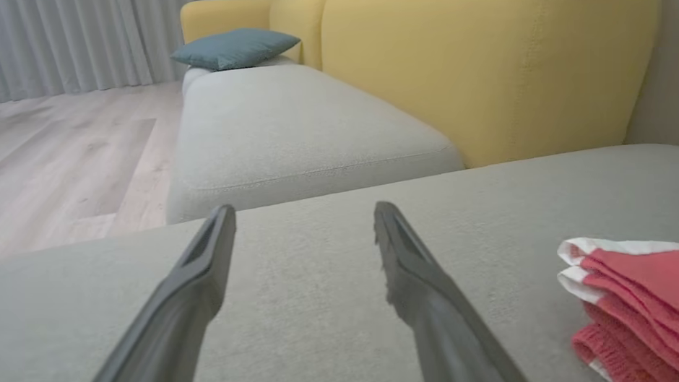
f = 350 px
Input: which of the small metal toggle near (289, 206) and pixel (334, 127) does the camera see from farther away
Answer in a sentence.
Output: The camera can't see the small metal toggle from here.
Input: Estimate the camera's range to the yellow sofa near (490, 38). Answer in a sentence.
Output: The image puts the yellow sofa near (490, 38) at a depth of 643 mm.
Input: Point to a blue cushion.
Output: (235, 47)
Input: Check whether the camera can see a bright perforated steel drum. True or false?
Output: false
